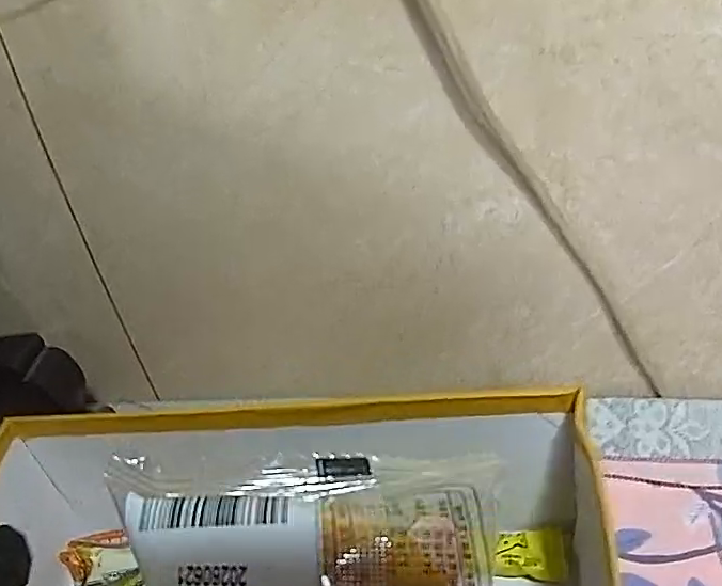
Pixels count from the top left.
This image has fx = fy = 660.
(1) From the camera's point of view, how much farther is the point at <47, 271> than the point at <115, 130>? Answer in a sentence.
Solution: The point at <47, 271> is farther by 2.9 inches.
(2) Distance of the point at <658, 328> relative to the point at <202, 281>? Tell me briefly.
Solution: Approximately 12.3 inches.
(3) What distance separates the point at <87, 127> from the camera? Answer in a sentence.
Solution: Its depth is about 15.2 inches.
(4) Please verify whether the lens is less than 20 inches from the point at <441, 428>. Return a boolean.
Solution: true
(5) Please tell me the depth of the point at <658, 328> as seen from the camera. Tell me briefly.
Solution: 16.1 inches, roughly.
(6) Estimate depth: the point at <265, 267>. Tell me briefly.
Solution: About 17.1 inches from the camera.
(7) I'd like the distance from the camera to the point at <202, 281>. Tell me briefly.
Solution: Estimated at 17.6 inches.
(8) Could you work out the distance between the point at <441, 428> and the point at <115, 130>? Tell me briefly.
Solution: Estimated: 10.5 inches.
